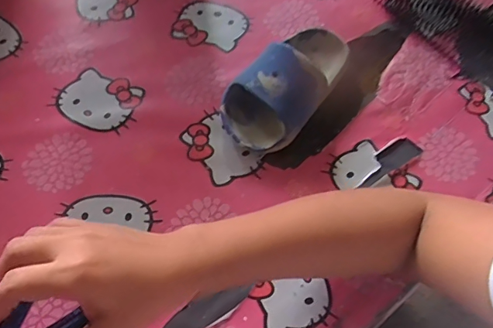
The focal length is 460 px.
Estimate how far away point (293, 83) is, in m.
0.441
